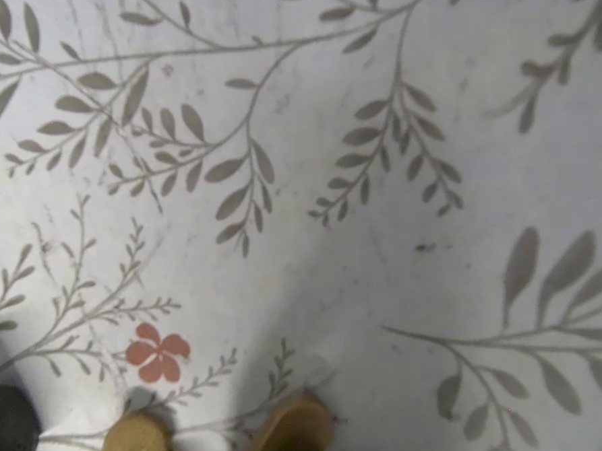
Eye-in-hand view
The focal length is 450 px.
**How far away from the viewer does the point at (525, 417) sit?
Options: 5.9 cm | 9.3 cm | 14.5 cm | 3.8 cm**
9.3 cm

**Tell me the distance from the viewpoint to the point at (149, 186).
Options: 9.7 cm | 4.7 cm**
9.7 cm

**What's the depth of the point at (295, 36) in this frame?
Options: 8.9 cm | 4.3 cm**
8.9 cm

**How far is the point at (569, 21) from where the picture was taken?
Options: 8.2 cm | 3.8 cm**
8.2 cm

